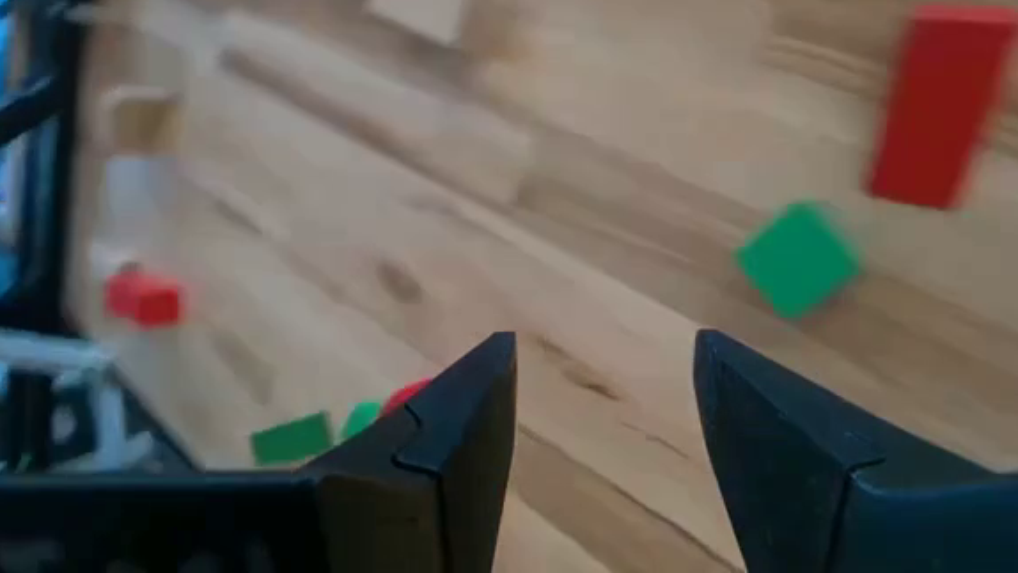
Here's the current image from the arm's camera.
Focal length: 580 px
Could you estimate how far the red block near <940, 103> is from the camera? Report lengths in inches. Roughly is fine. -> 7in or so.
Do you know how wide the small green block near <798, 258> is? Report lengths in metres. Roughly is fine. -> Maybe 0.03m.
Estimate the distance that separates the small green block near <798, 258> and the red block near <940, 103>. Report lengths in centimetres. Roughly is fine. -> ~7cm
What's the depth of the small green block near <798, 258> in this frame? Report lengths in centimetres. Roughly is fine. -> Close to 20cm.
